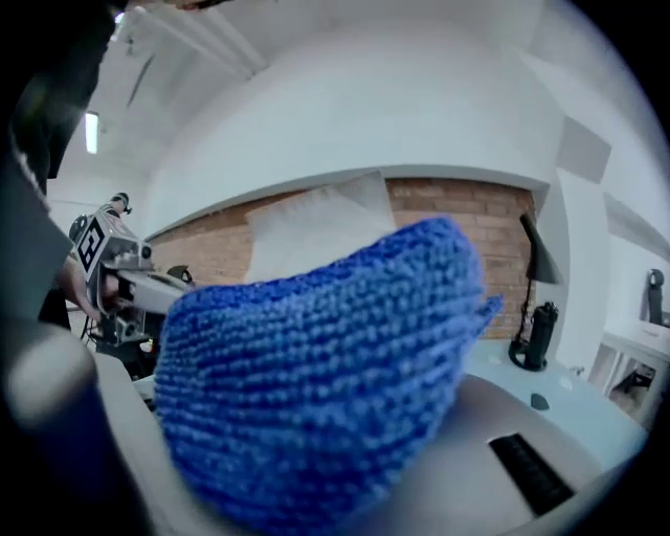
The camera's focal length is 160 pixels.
- What's the distance to the spot at (276, 163) from the camera position in centimetres?
- 66.5 centimeters.
- From where this photo was taken, how far away is the spot at (257, 147) in centimetres?
- 69.9 centimeters.
- depth from camera for the spot at (330, 119)
Answer in centimetres.
- 56.1 centimeters.
- Of the two, the spot at (190, 262) and the spot at (402, 207), which is closest to the camera?
- The spot at (402, 207).
- Which is the more faraway one, the spot at (232, 241) or the spot at (344, 127)?
- The spot at (232, 241).
- Tell me how far it is between the spot at (402, 207) and the spot at (330, 119). Answer in centimetres.
- 51.9 centimeters.
- How far is the spot at (232, 241) located from the spot at (344, 127) in centimetres?
- 95.8 centimeters.
